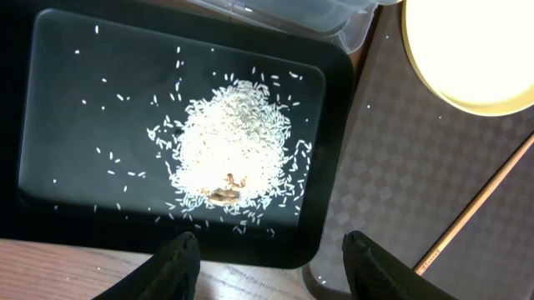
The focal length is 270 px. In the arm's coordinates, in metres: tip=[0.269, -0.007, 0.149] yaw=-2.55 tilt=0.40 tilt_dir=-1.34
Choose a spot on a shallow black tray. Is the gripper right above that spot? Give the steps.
Shallow black tray: at (69, 226)
Spot straight below the gripper: (243, 172)
Gap right in the image ≈ -0.144 m
Gap up in the image ≈ -0.042 m
Image right, in the arm's axes = (cos(yaw), sin(yaw)) = (cos(-2.55), sin(-2.55)) = (-0.830, -0.558)
Image up, in the arm's axes = (-sin(yaw), cos(yaw)) = (0.558, -0.830)
Move = gap right · image right + gap up · image up = -0.144 · (-0.830, -0.558) + (-0.042) · (0.558, -0.830) = (0.096, 0.115) m
New position = tip + move = (0.269, -0.007) + (0.096, 0.115) = (0.365, 0.108) m
Distance to move = √(0.096² + 0.115²) = 0.150 m
Lined up (within 0.02 m)? 0.150 ≥ 0.02, so no
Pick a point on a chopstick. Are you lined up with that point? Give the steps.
Chopstick: at (423, 263)
Spot straight below the gripper: (243, 172)
Gap right in the image ≈ 0.189 m
Gap up in the image ≈ -0.099 m
Image right, in the arm's axes = (cos(yaw), sin(yaw)) = (cos(-2.55), sin(-2.55)) = (-0.830, -0.558)
Image up, in the arm's axes = (-sin(yaw), cos(yaw)) = (0.558, -0.830)
Move = gap right · image right + gap up · image up = 0.189 · (-0.830, -0.558) + (-0.099) · (0.558, -0.830) = (-0.212, -0.023) m
New position = tip + move = (0.269, -0.007) + (-0.212, -0.023) = (0.057, -0.030) m
Distance to move = √((-0.212)² + (-0.023)²) = 0.213 m
Lined up (within 0.02 m)? 0.213 ≥ 0.02, so no
